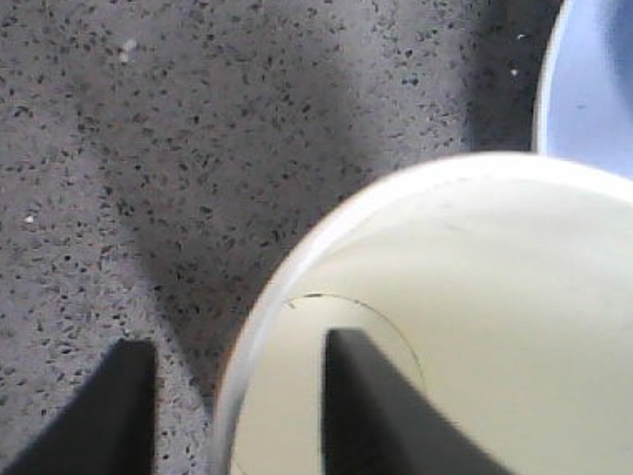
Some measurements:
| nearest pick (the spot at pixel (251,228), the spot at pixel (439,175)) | the spot at pixel (439,175) |
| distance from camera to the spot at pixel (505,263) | 15.4 centimetres |
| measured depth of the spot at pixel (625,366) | 14.7 centimetres |
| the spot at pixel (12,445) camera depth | 21.6 centimetres |
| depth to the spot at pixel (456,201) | 13.1 centimetres |
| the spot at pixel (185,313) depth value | 23.0 centimetres |
